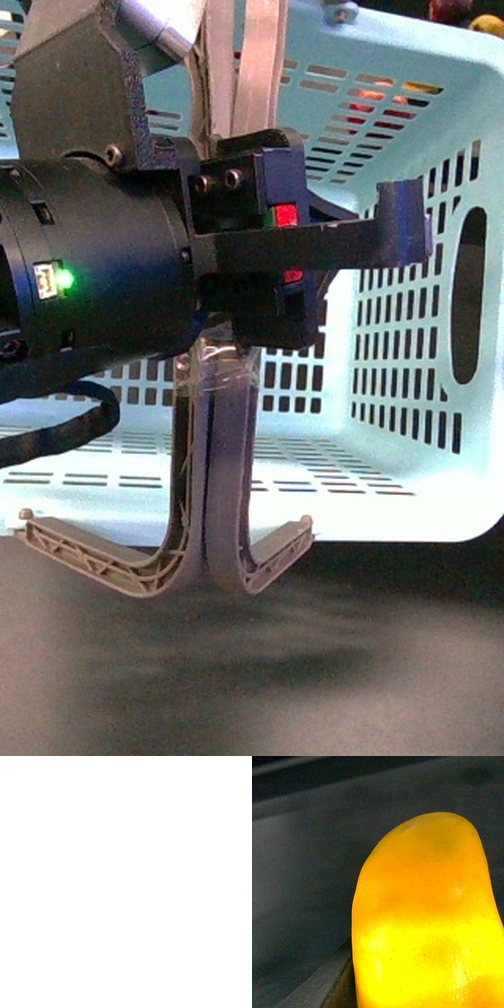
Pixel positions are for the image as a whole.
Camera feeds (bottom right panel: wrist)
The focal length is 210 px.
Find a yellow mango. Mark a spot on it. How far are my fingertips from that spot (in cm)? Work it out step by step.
Where the fingertips would meet: at (423, 931), depth ~ 10.0 cm
Yellow mango: at (430, 930), depth ~ 6.7 cm
Ahead = object depth - fingertip depth = 6.7 - 10.0 = -3.3 cm
Right of the fingertips ~ 0.0 cm
Down from the fingertips ~ -0.8 cm
Distance = sqrt(ahead**2 + right**2 + down**2) = sqrt((-3.3)**2 + 0.0**2 + (-0.8)**2) = 3.4 cm
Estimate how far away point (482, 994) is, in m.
0.064
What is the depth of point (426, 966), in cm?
6.5
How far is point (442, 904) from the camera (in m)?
0.069
